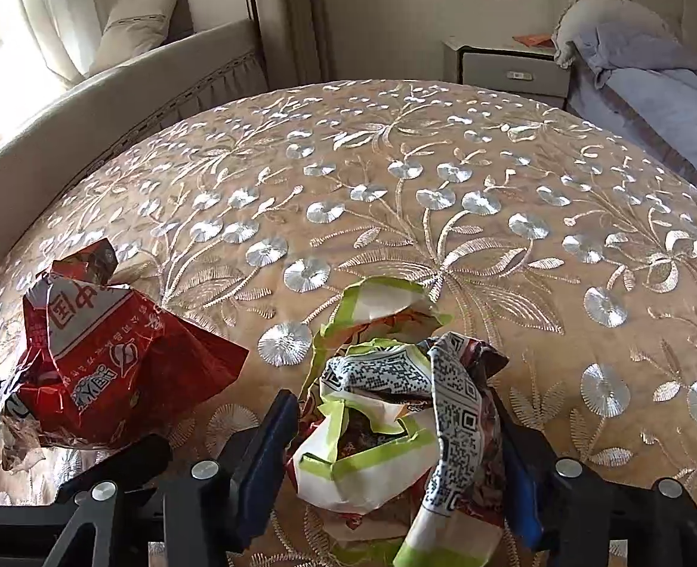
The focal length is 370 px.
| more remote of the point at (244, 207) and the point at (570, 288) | point at (244, 207) |
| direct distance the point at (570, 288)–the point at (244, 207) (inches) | 8.0 |
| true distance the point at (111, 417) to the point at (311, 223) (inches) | 5.9 |
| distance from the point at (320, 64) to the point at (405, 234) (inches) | 57.6 |
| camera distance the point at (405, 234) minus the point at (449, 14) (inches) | -42.2 |
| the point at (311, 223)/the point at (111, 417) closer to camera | point at (111, 417) |
